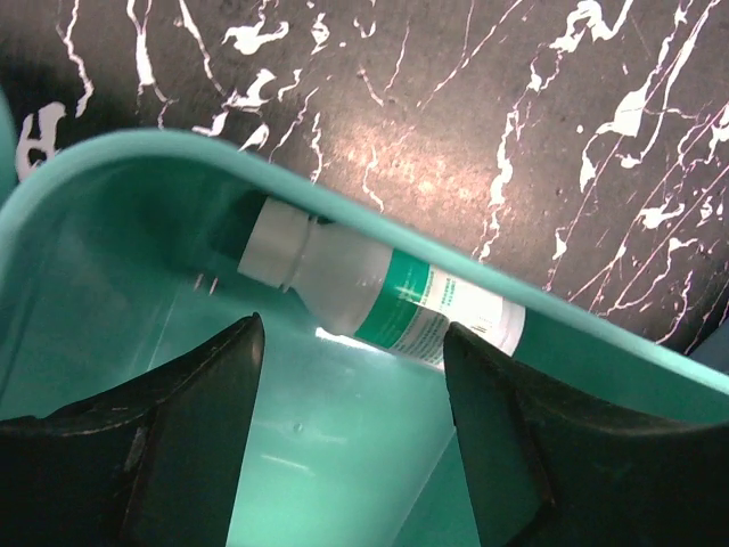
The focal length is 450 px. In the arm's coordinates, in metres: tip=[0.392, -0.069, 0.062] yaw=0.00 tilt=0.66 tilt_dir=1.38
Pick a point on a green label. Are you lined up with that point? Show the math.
Green label: pixel (393, 299)
Going straight down, the gripper lands at: (350, 332)
Error right in the image ≈ 0.014 m
Error up in the image ≈ 0.013 m
Image right, in the arm's axes = (cos(yaw), sin(yaw)) = (cos(0.00), sin(0.00)) = (1.000, 0.000)
Image up, in the arm's axes = (-sin(yaw), cos(yaw)) = (0.000, 1.000)
Move = error right · image right + error up · image up = 0.014 · (1.000, 0.000) + 0.013 · (0.000, 1.000) = (0.014, 0.013) m
Goal = tip + move = (0.392, -0.069) + (0.014, 0.013) = (0.406, -0.056) m
Length of the move = √(0.014² + 0.013²) = 0.019 m
Lined up (within 0.02 m)? 0.019 < 0.02, so yes
